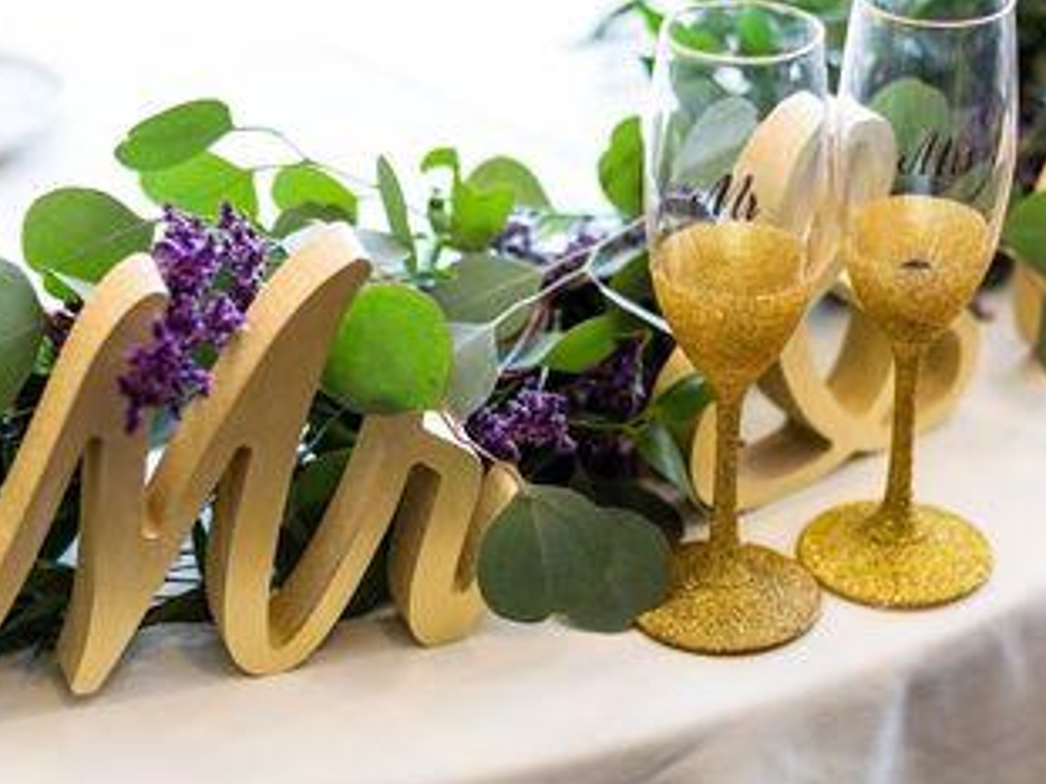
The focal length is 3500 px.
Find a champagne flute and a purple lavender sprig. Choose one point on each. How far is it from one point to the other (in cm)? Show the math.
Champagne flute: pixel (734, 277), depth ≈ 138.9 cm
Purple lavender sprig: pixel (193, 307), depth ≈ 131.9 cm
Gap in the image plane ≈ 20.9 cm
Depth gap = 138.9 - 131.9 = 7.0 cm
Total distance = √(gap in the image plane² + depth gap²) = √(20.9² + 7.0²) = 22.0 cm
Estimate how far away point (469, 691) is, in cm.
137.1
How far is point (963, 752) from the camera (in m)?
1.44
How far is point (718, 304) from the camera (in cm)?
138.0
